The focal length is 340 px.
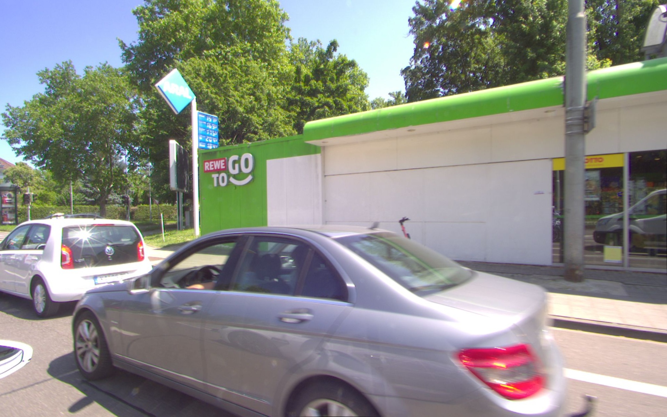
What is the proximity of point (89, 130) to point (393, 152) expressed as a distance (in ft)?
127

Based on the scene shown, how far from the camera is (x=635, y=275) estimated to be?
698 centimetres

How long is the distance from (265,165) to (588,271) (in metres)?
9.57

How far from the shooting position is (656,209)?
25.2ft

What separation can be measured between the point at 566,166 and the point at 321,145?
6.47 meters

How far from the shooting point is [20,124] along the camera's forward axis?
127ft

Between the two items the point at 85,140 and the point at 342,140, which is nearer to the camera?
the point at 342,140

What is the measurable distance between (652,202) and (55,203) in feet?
240

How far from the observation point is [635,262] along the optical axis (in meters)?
7.22

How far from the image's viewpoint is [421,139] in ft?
30.6

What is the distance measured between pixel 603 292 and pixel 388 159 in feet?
18.8

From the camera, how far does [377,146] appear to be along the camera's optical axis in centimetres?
1001

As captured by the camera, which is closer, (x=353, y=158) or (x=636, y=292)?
(x=636, y=292)

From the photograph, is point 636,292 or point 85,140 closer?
point 636,292

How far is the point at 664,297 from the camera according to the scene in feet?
18.6

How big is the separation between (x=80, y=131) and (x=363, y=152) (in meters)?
38.7

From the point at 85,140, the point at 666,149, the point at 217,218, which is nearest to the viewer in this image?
the point at 666,149

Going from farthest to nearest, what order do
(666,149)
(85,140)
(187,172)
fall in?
1. (85,140)
2. (187,172)
3. (666,149)

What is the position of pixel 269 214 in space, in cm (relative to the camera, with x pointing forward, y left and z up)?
(1193, 225, 3)

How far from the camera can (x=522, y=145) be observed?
8.08 m

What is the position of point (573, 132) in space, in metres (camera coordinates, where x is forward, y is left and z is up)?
(6.48, -4.56, 1.50)

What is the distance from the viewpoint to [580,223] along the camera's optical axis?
21.4 feet

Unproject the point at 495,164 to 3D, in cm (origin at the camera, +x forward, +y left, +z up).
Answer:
(843, -399, 120)
